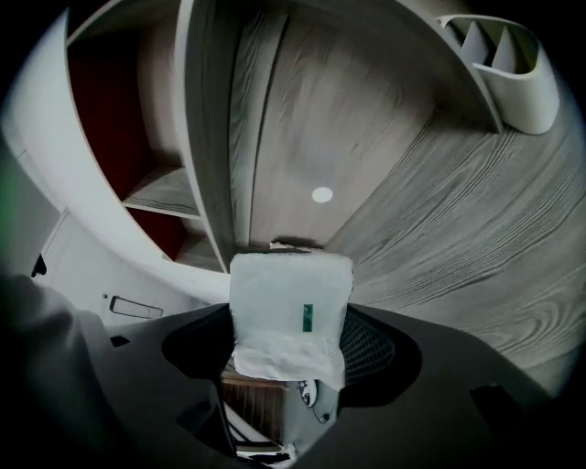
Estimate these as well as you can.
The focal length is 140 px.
Which object, the spot at (370, 246) or the spot at (236, 247), has more distance to the camera?

The more distant is the spot at (236, 247).

What's the additional depth of the spot at (316, 233) compared with the spot at (391, 125)? I need it in centimetres. Round it.

28 cm behind.

depth from camera for the spot at (394, 147)
I need it in centimetres. Round it.

It's about 20 cm away.

What distance is the spot at (226, 177) from the camera at? I need it in centimetres. Round it.

It's 27 cm away.

What's the distance between the spot at (226, 177) and the spot at (391, 125)? I need it in centimetres. Round it.

About 33 cm.

Checking: how far is the spot at (297, 148) from my camera right now? I need it in centimetres. Round it.

Maybe 23 cm.

